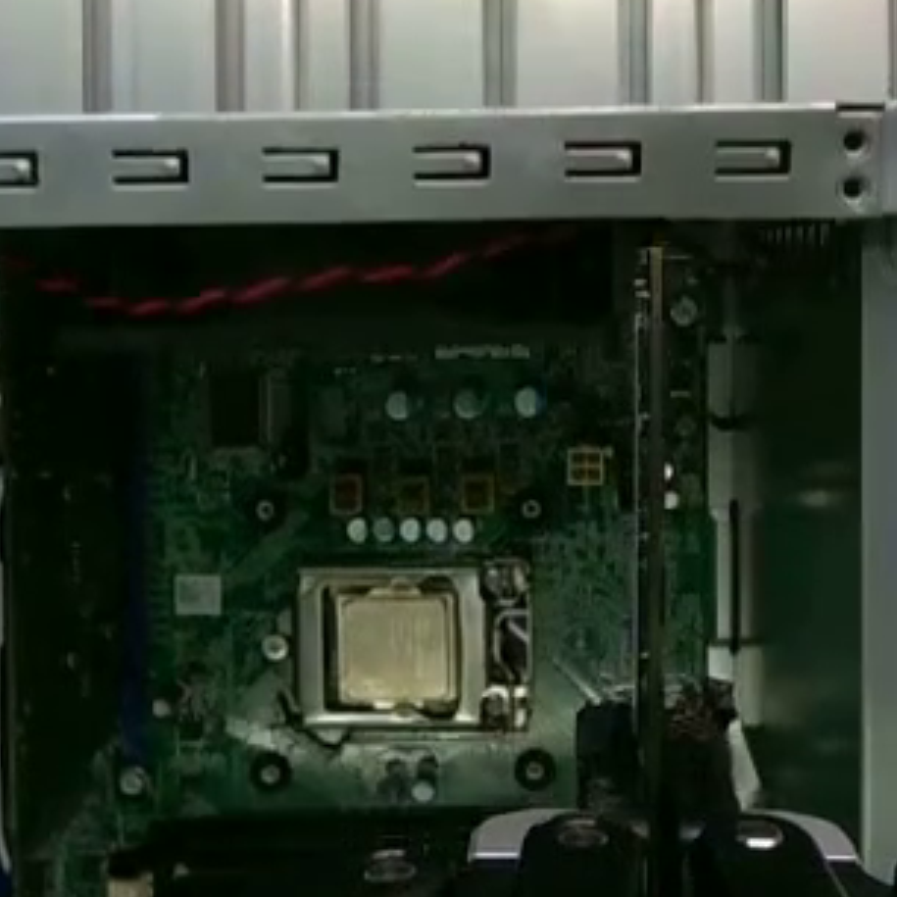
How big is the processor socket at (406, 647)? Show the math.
True size ≈ 5.2 cm
Edge pixels: (298, 647), (483, 647)
Size in pixels = 483 − 298 = 185 px
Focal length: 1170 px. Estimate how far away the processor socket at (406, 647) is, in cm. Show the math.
Depth = focal length × true size ÷ size in pixels = 1170 × 5.2 ÷ 185 = 32.9 cm
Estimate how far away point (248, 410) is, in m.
0.328
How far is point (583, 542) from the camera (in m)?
0.330
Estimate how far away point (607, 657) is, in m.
0.330
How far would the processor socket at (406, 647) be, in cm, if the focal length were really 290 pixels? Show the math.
Depth = focal length × true size ÷ size in pixels = 290 × 5.2 ÷ 185 = 8.2 cm
